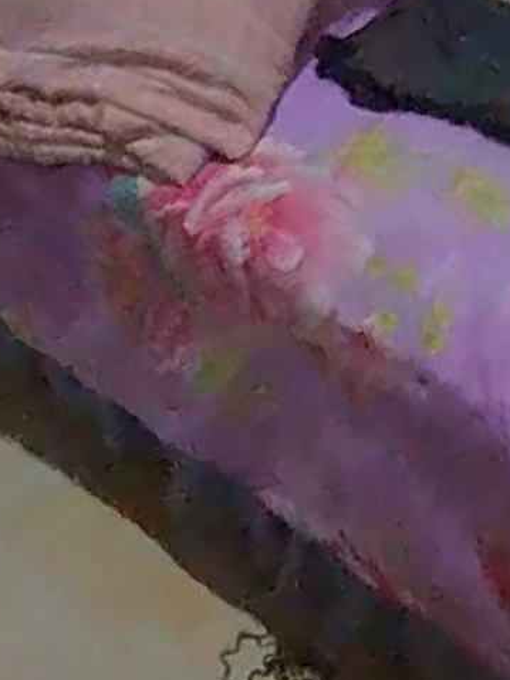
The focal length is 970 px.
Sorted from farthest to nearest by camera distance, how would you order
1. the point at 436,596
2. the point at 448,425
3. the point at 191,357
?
the point at 191,357, the point at 436,596, the point at 448,425

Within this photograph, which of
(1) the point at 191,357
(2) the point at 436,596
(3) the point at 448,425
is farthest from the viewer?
(1) the point at 191,357

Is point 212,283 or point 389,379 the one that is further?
point 212,283

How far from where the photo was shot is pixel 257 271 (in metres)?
0.692

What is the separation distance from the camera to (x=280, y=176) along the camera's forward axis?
0.723 m

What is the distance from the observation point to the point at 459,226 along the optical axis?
0.690m

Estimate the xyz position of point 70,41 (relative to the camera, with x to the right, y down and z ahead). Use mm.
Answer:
(-144, -232, 746)

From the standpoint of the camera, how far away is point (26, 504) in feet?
3.498

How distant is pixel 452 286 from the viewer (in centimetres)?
65.7

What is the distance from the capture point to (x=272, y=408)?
757 mm

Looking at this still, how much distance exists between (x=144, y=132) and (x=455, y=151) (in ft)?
0.773

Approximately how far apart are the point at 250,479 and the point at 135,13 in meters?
0.384

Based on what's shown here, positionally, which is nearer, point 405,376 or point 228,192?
point 405,376

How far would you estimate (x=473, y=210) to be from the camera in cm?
70.1

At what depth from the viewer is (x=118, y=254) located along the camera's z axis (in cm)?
79.3

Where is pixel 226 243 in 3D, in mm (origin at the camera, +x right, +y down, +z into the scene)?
(-21, -71, 708)

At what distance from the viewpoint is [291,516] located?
0.801m

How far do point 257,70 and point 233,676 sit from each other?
1.704 feet

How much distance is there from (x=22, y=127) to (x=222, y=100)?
0.165 m

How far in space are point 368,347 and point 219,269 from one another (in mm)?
136

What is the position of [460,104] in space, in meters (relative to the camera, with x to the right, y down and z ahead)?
(0.162, -0.186, 0.761)

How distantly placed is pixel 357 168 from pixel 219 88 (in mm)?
123

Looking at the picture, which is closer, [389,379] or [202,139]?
[389,379]
